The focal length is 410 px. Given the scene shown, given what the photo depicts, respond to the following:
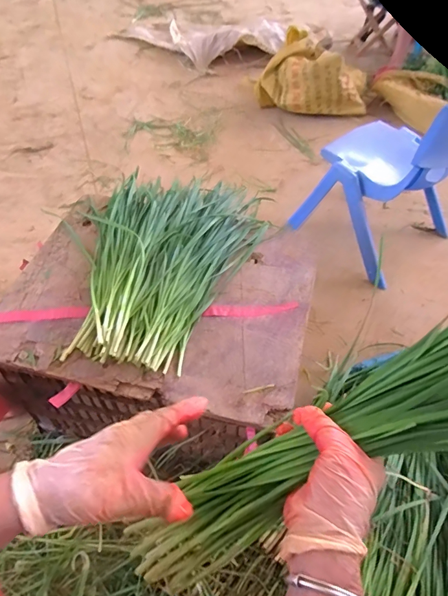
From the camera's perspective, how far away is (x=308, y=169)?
147.0cm

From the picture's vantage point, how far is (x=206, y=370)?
0.585m

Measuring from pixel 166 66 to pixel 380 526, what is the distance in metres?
2.070

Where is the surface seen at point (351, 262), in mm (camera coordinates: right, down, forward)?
(362, -100, 1164)

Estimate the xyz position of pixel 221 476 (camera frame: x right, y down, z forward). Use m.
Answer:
(-0.003, 0.168, 0.383)

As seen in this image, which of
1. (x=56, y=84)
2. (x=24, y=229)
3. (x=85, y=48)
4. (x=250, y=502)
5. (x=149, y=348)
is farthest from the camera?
(x=85, y=48)

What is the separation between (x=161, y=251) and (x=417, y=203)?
1.006m

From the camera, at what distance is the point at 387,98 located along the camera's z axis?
1.711 m

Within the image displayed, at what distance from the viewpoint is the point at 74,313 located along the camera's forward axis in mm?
638

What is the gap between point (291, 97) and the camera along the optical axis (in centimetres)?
161.7

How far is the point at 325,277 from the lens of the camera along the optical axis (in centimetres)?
111.5

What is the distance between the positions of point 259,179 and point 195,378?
3.208 ft

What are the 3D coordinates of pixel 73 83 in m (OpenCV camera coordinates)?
(-0.660, -0.944, 1.795)

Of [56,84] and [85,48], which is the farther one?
[85,48]

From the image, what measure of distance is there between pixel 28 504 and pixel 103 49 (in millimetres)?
2378

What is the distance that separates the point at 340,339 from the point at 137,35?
2.051 m

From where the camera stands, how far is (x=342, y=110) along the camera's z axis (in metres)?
1.681

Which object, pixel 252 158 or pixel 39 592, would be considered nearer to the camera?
pixel 39 592

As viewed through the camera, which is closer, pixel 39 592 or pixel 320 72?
pixel 39 592

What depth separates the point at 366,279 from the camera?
3.666 ft

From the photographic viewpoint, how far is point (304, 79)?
5.140 feet

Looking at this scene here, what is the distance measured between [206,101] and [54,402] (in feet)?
5.044

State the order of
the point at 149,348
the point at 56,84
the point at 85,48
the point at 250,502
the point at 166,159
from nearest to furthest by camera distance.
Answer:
the point at 250,502 → the point at 149,348 → the point at 166,159 → the point at 56,84 → the point at 85,48
